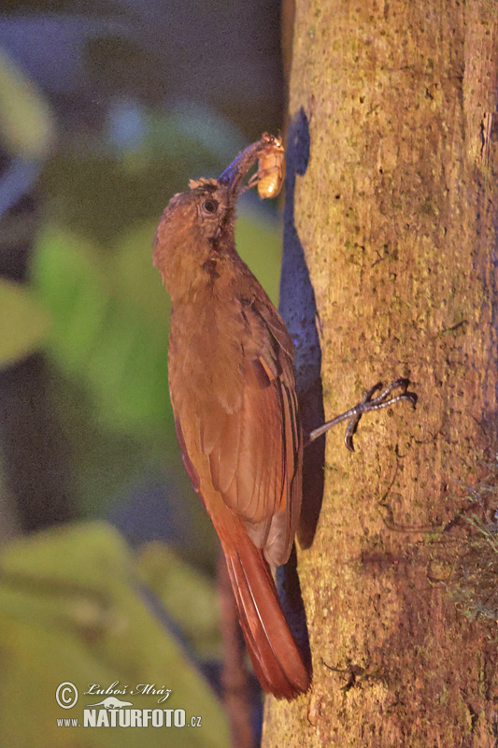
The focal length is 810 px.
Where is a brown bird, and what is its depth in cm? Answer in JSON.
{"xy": [242, 405], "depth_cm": 28.7}
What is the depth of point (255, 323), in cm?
29.2
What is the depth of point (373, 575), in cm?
27.2
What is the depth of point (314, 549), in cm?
28.7
